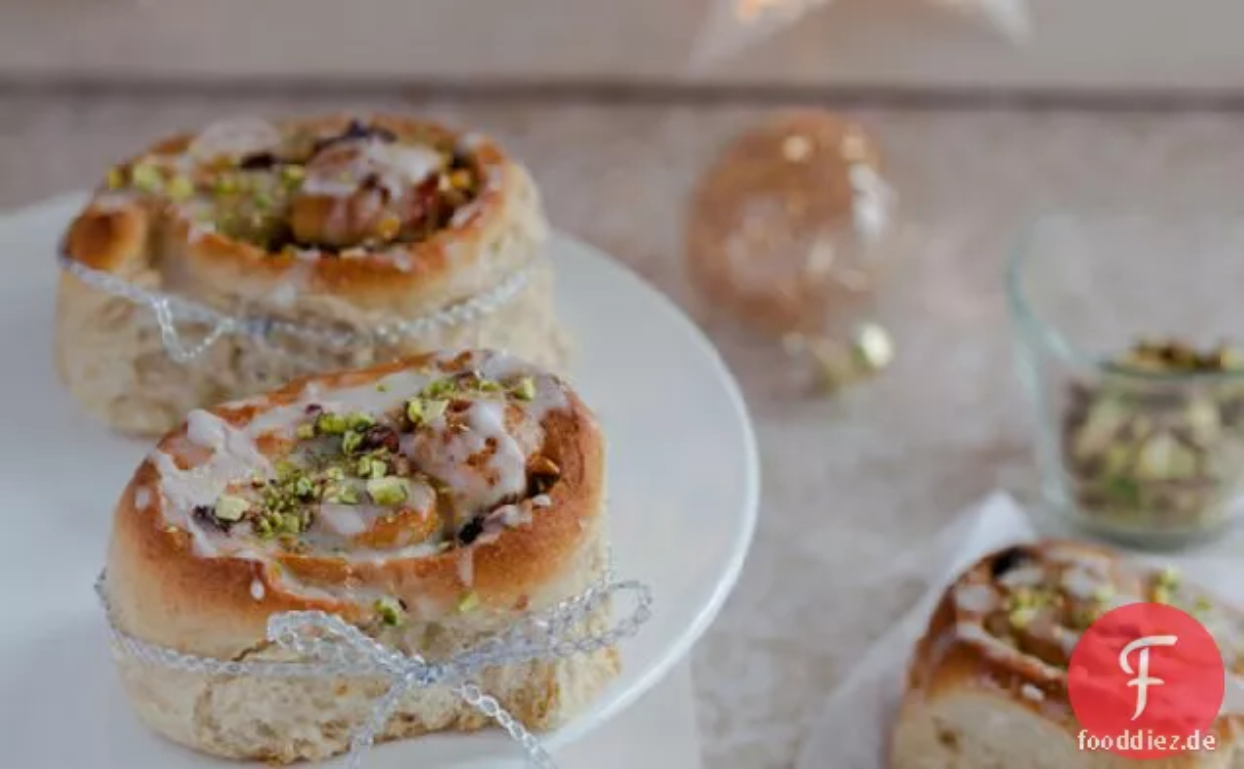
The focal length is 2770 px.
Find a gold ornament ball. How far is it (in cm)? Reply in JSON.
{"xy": [783, 224], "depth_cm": 69.9}
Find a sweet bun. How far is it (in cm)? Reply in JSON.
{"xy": [360, 548], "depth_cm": 46.1}
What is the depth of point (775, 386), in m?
0.678
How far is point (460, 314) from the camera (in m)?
0.523
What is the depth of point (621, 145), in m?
0.778
